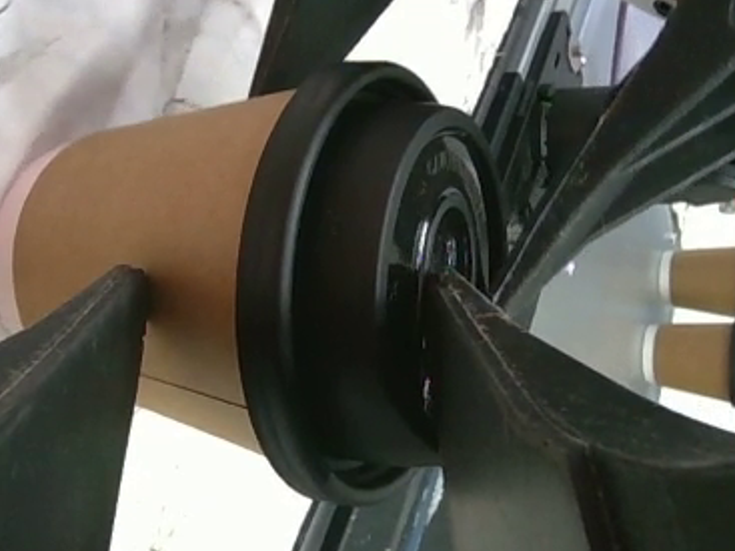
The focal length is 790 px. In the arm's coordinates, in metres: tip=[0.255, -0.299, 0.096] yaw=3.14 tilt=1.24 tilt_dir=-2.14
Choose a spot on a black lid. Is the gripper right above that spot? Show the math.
Black lid: at (343, 303)
Going straight down, the gripper lands at: (284, 288)
Gap right in the picture ≈ -0.012 m (as if seen from straight overhead; perspective puts the point's pixel right of the landing spot)
Gap up in the picture ≈ 0.000 m
Picture right, in the arm's axes = (cos(yaw), sin(yaw)) = (cos(3.14), sin(3.14)) = (-1.000, 0.002)
Picture up, in the arm's axes = (-sin(yaw), cos(yaw)) = (-0.002, -1.000)
Move = gap right × picture right + gap up × picture up = -0.012 × (-1.000, 0.002) + 0.000 × (-0.002, -1.000) = (0.012, 0.000) m
Target = tip + move = (0.255, -0.299) + (0.012, 0.000) = (0.267, -0.299) m
Length of the move = √(0.012² + 0.000²) = 0.012 m
Lined up (within 0.02 m)? 0.012 < 0.02, so yes
